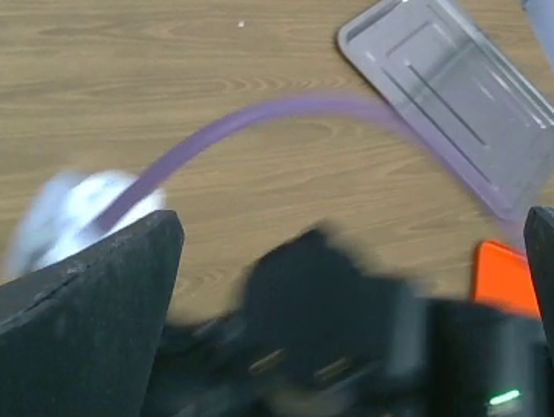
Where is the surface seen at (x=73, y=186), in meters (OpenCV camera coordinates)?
(-0.185, -0.022, 0.582)

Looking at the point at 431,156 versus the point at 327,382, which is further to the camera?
the point at 431,156

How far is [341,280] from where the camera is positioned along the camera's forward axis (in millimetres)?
220

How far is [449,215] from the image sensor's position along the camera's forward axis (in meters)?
0.731

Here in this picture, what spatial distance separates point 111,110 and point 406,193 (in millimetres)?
345

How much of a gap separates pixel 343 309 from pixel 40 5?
0.560 meters

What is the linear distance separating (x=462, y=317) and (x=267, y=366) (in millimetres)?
107

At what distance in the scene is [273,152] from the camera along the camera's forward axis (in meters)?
0.674

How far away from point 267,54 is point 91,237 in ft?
0.990

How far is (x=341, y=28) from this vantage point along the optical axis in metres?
0.776

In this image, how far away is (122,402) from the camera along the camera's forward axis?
123 millimetres

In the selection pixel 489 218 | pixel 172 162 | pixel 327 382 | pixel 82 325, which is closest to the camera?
pixel 82 325

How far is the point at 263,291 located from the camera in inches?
8.83

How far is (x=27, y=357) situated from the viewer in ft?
0.295

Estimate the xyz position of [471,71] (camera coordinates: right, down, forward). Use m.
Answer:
(0.286, -0.200, 0.848)

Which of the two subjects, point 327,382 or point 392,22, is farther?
point 392,22

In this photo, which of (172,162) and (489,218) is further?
(489,218)

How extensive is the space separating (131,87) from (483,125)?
1.548ft

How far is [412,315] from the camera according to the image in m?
0.214

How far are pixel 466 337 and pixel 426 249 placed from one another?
17.42 inches

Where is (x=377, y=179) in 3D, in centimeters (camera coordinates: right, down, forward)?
(12.0, -3.4, 71.3)

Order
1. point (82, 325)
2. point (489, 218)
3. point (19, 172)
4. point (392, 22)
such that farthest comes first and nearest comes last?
point (392, 22) > point (489, 218) > point (19, 172) > point (82, 325)

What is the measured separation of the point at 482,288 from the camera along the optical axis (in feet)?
2.291
